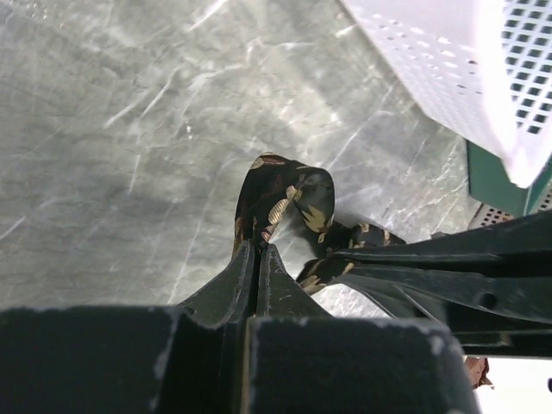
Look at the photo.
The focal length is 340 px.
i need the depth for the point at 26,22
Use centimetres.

Estimated at 11.3 centimetres.

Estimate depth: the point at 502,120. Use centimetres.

Maybe 16.0 centimetres.

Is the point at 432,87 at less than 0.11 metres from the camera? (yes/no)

no

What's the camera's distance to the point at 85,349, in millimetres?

I'd say 32 millimetres.

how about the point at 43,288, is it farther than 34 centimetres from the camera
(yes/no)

no

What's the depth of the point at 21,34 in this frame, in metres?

Maybe 0.113 metres.

